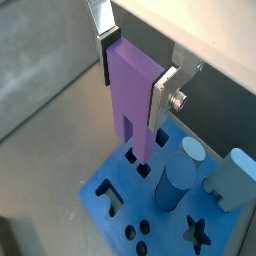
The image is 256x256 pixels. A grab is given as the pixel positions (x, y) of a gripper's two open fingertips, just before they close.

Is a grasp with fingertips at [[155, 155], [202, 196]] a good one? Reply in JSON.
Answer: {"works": true}

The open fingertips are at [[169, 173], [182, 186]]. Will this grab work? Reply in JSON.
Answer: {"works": false, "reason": "too_narrow"}

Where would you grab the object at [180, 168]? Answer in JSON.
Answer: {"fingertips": [[158, 163], [194, 198]]}

